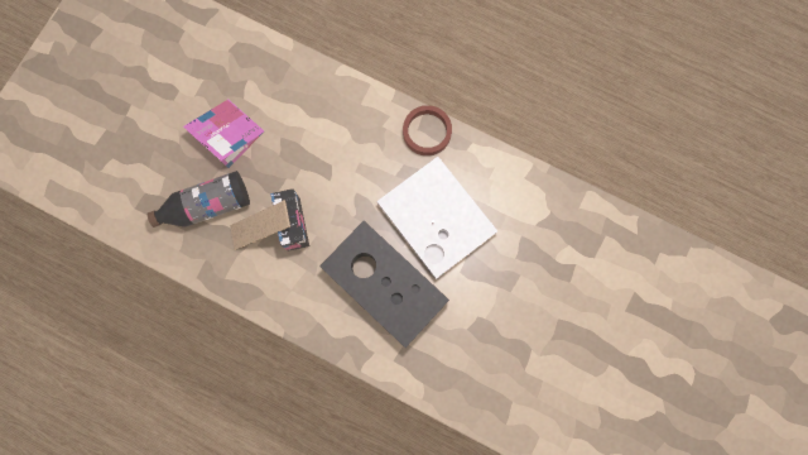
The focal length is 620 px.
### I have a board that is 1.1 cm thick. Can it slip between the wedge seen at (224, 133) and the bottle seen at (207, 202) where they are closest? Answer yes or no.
yes

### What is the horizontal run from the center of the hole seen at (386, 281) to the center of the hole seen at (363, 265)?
around 5.1 cm

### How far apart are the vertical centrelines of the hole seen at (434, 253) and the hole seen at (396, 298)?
around 10.9 cm

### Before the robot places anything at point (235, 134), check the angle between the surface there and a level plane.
around 27 deg

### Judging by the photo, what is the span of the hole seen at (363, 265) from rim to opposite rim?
around 4.6 cm

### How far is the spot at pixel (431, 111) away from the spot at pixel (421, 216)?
around 21.4 cm

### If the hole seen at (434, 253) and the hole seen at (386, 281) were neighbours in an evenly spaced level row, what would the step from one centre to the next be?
around 10.4 cm

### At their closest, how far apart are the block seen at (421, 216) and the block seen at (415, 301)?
around 1.4 cm

